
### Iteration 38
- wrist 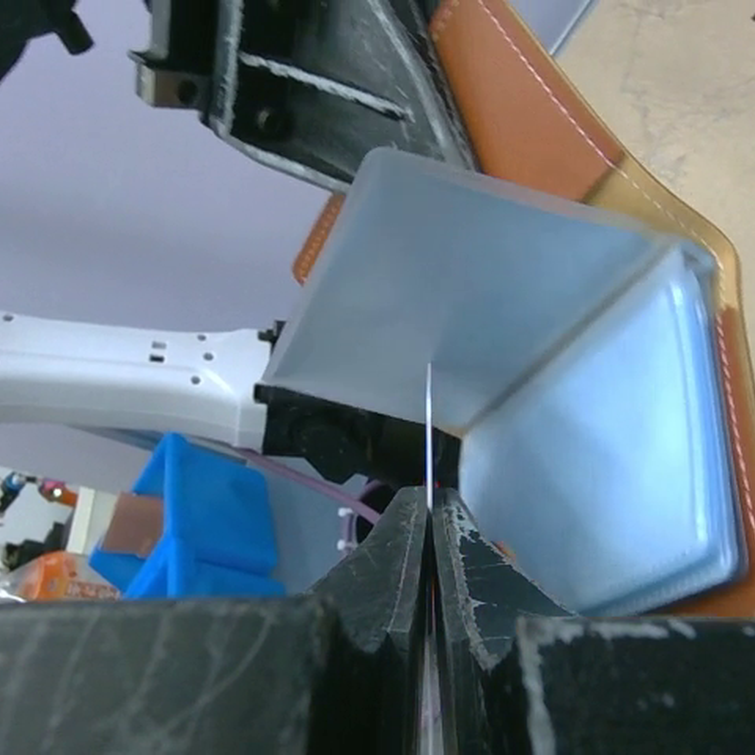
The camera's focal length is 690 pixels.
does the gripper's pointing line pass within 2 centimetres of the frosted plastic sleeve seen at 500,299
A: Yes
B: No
B

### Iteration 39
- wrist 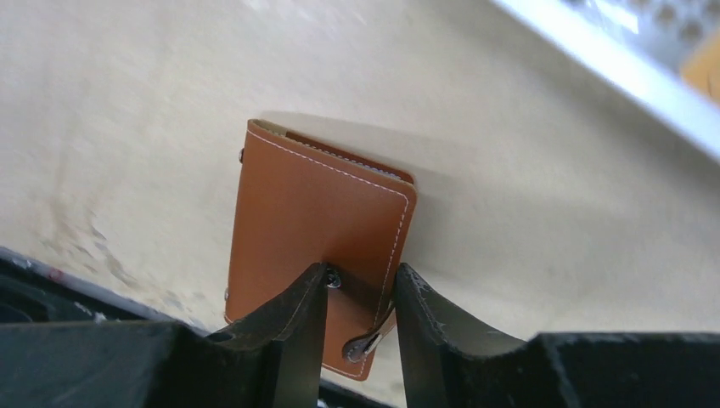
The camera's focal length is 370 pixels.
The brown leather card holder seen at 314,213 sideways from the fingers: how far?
Left 1.9 centimetres
